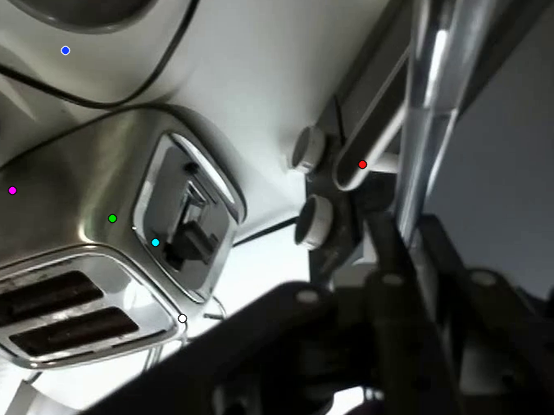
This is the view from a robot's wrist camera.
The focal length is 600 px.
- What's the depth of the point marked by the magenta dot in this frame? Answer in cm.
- 61.4 centimeters
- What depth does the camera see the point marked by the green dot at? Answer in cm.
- 49.3 centimeters
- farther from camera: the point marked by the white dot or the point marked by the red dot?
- the point marked by the white dot
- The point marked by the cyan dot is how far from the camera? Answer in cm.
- 51.4 centimeters
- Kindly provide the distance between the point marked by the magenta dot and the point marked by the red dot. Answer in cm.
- 40.4 centimeters
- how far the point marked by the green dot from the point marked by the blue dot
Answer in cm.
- 19.6 centimeters
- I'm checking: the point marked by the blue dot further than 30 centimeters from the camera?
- yes
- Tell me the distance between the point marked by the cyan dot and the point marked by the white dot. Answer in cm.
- 7.2 centimeters
